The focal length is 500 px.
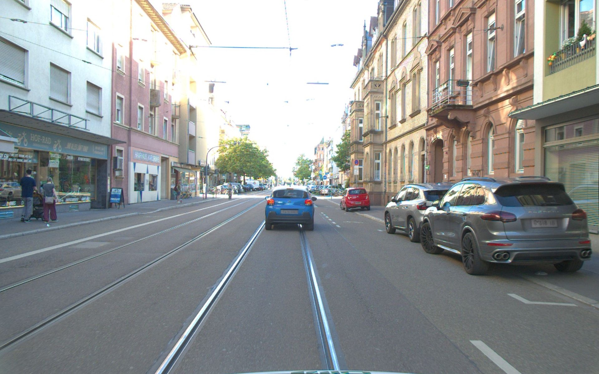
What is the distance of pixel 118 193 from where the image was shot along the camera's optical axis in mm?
30012

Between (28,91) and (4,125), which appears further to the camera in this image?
(28,91)

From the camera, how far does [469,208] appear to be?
9.61 m

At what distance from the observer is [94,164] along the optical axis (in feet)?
97.4

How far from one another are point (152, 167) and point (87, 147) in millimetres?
12279

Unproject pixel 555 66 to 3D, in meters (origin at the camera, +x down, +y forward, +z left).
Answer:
(-3.08, 13.80, -6.88)

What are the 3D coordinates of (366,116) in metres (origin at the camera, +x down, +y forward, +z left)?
(-5.26, 41.38, -5.07)

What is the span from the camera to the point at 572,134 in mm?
13343

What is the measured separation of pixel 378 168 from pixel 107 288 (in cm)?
3518

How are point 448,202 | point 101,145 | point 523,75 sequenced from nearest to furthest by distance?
1. point 448,202
2. point 523,75
3. point 101,145

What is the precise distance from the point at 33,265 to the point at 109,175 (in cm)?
2145

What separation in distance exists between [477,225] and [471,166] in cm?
1165

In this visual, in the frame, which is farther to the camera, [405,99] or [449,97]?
[405,99]

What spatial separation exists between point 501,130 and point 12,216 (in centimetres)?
1839

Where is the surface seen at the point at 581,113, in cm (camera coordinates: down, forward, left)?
(-165, 1232, -678)

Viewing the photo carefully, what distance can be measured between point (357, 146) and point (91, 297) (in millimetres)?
42402

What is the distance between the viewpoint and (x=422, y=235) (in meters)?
12.2

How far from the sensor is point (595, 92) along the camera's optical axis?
10.3 metres

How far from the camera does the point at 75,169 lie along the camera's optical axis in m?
29.9

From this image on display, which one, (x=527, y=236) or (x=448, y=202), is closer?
(x=527, y=236)

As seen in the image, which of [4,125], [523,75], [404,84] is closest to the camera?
[523,75]

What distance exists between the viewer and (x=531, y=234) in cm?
832

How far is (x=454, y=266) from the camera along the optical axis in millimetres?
9943
